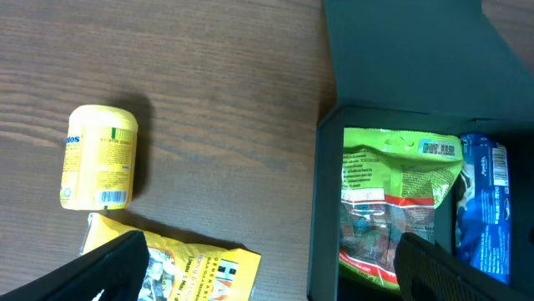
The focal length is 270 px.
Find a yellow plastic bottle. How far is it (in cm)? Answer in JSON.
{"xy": [97, 179], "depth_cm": 23.1}
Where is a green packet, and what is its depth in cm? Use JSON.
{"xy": [401, 163], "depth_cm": 26.3}
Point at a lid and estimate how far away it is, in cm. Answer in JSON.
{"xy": [425, 59], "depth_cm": 26.4}
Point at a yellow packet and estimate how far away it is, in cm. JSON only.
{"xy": [195, 272], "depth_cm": 25.0}
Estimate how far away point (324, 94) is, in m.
0.31
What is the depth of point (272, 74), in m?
0.31
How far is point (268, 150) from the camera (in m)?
0.30
